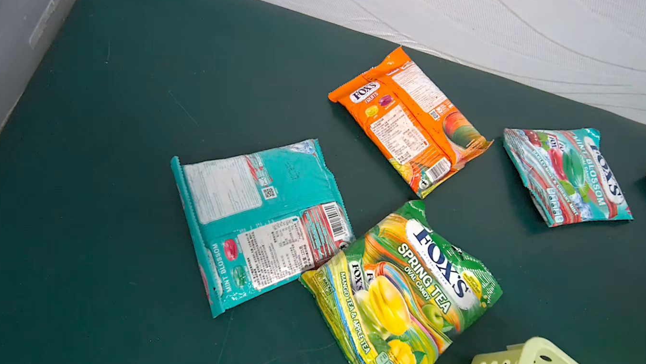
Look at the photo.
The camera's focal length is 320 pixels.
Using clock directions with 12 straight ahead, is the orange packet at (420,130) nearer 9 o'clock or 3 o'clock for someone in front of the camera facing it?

9 o'clock

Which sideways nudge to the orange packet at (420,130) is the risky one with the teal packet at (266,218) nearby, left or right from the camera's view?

left

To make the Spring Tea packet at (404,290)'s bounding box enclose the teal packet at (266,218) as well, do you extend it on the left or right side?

left

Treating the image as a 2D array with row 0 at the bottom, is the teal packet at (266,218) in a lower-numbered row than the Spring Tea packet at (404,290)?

no

